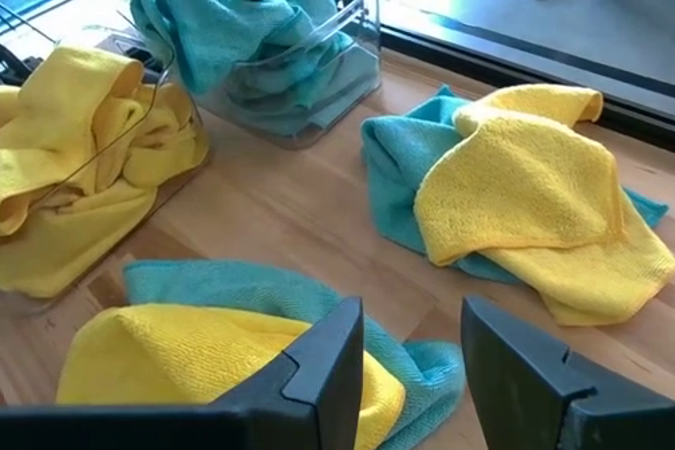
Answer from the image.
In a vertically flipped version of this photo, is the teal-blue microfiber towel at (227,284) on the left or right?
left

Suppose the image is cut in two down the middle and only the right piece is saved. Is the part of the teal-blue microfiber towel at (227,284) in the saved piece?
no

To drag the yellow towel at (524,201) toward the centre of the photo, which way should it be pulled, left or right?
left

